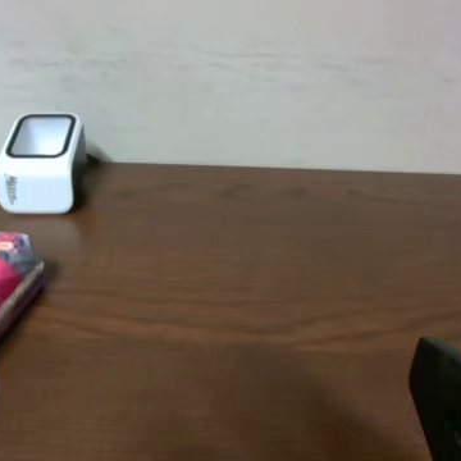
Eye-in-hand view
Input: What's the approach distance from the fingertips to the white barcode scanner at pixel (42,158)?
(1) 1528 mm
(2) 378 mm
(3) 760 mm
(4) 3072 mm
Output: 2
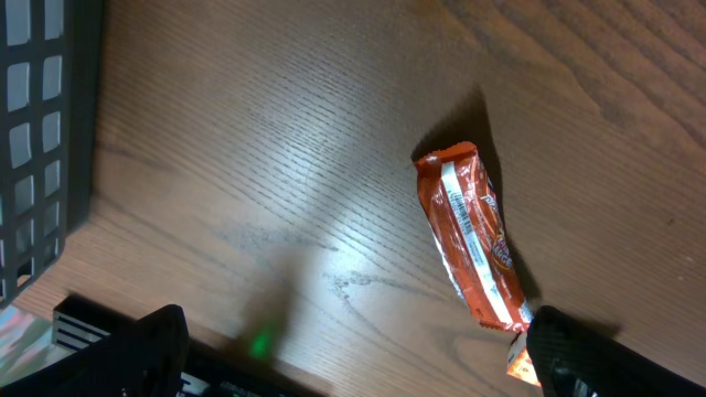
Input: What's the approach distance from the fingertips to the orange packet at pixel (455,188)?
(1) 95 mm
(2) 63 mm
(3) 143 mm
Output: 3
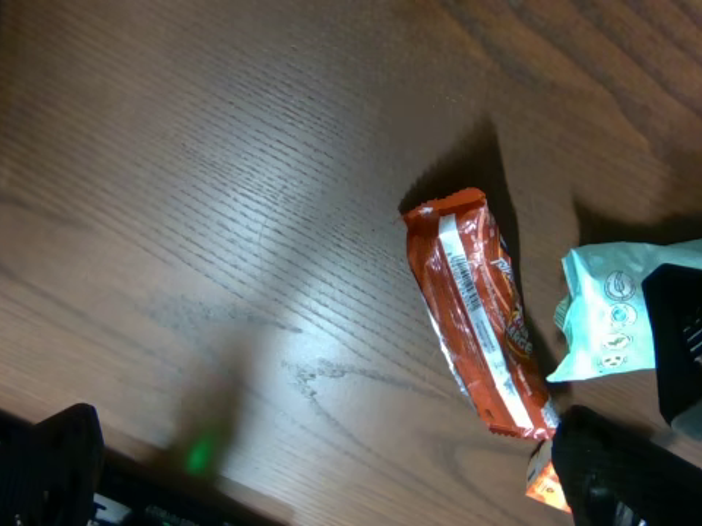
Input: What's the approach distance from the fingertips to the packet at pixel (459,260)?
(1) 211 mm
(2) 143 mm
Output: 2
